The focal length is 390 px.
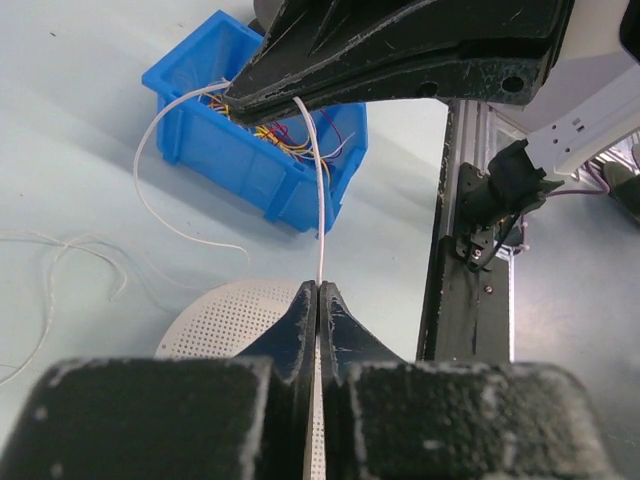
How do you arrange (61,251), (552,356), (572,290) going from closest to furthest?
(61,251) < (552,356) < (572,290)

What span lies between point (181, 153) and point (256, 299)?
20.5cm

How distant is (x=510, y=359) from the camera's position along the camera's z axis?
1.758 feet

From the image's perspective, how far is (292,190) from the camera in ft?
1.381

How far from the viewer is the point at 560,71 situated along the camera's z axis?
28.31 inches

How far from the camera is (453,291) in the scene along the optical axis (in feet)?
1.801

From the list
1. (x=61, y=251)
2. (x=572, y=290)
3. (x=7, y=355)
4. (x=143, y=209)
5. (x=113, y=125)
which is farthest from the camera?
(x=572, y=290)

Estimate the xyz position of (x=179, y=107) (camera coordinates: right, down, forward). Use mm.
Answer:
(-141, -133, 381)

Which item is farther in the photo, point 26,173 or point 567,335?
point 567,335

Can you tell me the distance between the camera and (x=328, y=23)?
154mm

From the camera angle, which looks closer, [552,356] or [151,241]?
[151,241]

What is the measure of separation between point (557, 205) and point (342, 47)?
0.761m

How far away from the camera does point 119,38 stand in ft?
1.698

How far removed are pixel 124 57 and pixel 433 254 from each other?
0.501 m

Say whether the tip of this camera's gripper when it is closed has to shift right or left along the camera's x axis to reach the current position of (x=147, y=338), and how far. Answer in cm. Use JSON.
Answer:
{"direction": "left", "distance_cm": 16.8}

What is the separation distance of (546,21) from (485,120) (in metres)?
0.709

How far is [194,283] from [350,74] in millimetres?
320

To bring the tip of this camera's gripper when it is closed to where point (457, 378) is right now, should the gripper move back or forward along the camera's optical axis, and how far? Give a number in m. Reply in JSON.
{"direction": "back", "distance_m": 0.116}

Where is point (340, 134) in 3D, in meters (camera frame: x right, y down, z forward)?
(0.022, -0.143, 0.515)

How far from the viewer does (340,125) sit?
0.507 m

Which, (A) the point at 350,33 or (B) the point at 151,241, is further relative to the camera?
(B) the point at 151,241

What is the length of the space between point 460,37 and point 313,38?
57 millimetres

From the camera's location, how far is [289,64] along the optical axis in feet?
0.505

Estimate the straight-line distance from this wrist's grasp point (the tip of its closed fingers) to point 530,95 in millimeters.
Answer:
117

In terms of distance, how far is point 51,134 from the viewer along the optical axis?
42.4 cm

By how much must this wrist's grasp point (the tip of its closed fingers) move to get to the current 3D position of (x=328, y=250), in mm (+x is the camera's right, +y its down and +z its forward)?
(8, -8, 352)

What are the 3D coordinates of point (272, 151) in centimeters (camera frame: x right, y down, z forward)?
(-5.1, -9.2, 39.2)
